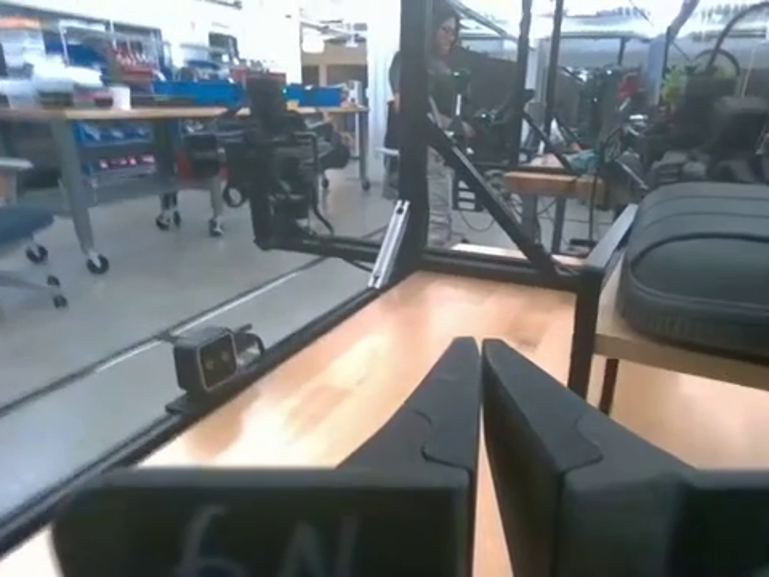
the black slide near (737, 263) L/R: right
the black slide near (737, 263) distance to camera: 23.4 centimeters
